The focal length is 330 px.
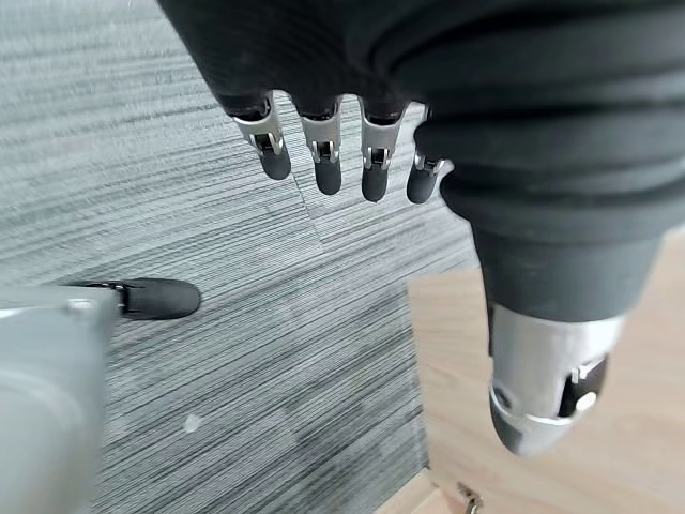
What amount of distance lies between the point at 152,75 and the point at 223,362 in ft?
1.65

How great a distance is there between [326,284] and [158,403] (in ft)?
1.14

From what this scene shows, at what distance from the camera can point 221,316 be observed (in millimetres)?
587

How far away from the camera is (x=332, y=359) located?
26.09 inches

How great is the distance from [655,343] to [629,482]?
0.509 ft

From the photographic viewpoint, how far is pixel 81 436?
20.8 cm

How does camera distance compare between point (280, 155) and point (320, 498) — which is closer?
point (280, 155)

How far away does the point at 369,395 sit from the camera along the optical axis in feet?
2.25

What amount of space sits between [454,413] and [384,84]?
2.073 feet

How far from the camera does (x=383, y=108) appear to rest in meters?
0.13

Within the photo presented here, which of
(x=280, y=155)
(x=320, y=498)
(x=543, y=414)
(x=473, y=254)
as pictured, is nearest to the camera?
(x=543, y=414)

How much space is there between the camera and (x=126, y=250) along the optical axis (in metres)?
0.54

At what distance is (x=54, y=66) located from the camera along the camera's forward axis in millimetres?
511

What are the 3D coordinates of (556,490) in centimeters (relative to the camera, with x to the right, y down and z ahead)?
(26.5, 27.7, 43.1)

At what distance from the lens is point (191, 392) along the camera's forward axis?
558mm

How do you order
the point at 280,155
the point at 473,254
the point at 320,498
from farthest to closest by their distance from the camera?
the point at 473,254 > the point at 320,498 > the point at 280,155

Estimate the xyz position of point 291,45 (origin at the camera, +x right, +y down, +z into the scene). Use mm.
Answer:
(-11, -44, 64)

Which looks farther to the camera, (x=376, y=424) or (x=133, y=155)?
(x=376, y=424)

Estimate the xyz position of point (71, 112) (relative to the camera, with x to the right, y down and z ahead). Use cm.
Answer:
(-42.8, -25.0, 51.6)

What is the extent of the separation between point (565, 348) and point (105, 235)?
62.9 centimetres

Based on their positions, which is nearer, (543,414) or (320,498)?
(543,414)

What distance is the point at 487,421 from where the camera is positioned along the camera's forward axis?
52.8 cm

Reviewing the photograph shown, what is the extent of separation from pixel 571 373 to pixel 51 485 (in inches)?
9.61
